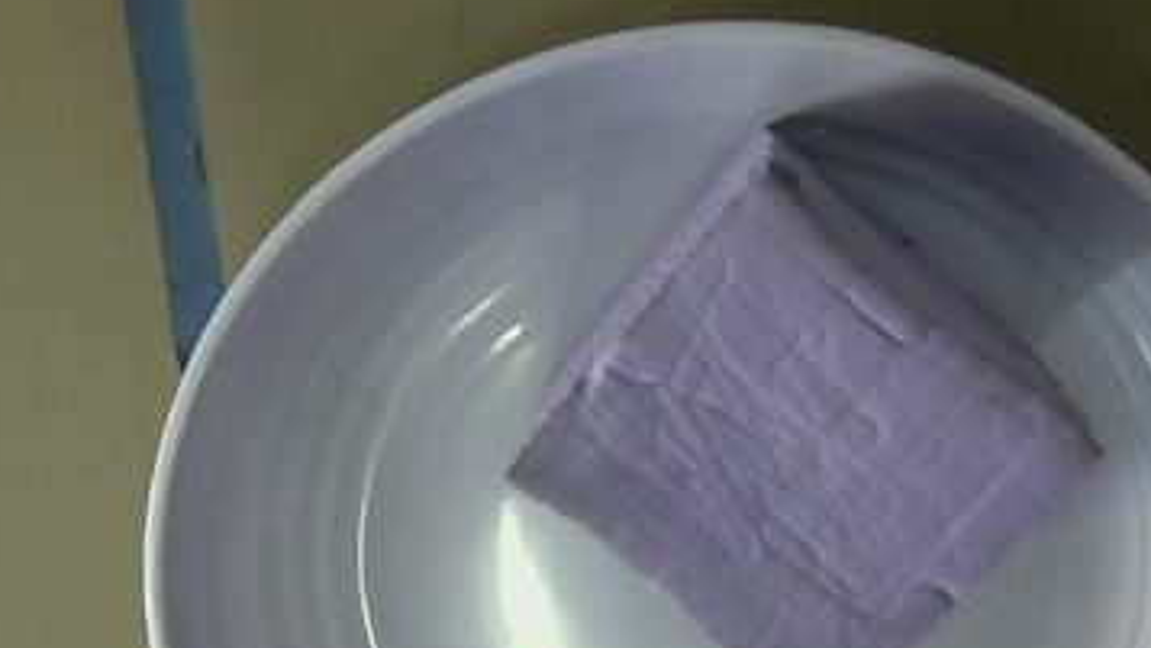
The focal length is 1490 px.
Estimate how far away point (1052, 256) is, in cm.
24.8
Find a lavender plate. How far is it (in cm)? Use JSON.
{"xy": [353, 630], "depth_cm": 27.5}
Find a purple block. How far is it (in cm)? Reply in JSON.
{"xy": [804, 440], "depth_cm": 21.4}
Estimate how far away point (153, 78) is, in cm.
25.1
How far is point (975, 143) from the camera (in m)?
0.236
